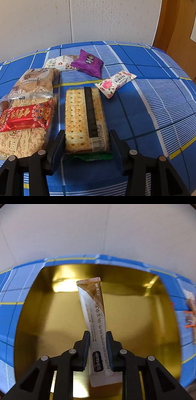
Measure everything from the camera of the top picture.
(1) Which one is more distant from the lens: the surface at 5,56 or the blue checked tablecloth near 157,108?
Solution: surface at 5,56
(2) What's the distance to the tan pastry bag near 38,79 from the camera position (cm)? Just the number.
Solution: 13.4
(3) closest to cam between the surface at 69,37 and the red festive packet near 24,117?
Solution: red festive packet near 24,117
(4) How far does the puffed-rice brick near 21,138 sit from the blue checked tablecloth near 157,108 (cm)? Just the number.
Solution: 20.0
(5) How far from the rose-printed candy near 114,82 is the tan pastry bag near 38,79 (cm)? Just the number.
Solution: 11.8
